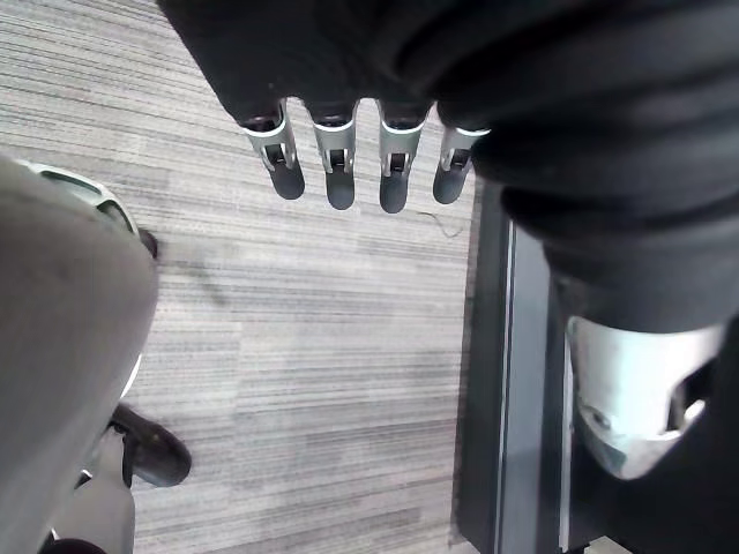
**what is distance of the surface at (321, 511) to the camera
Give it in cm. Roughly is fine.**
Approximately 64 centimetres

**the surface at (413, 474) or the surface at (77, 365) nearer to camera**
The surface at (77, 365)

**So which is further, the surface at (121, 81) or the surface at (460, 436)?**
The surface at (460, 436)

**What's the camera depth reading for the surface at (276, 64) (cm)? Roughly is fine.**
Approximately 8 centimetres

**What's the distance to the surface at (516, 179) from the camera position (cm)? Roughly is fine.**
Approximately 7 centimetres

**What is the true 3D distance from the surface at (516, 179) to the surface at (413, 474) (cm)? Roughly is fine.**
Approximately 77 centimetres

